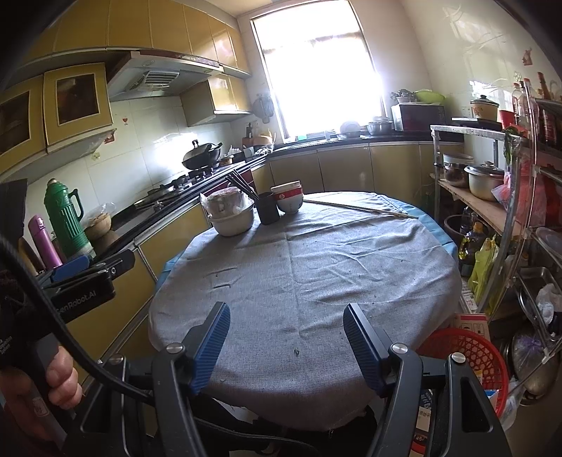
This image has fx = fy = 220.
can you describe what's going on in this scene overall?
it's a wide-angle view of a home kitchen with yellowish cabinets, a dark countertop and a bright window at the back. a cloth-covered table sits in the middle with a few containers on it, and a metal rack full of pots and bottles stands on the right. a gripper's two dark fingers reach in from the bottom, and a hand is visible at the lower left.
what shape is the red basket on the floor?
round, like a bowl
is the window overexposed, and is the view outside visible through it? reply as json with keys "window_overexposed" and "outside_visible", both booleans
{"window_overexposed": true, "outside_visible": false}
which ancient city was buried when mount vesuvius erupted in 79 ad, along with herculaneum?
pompeii
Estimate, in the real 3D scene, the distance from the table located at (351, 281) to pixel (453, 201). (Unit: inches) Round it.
45
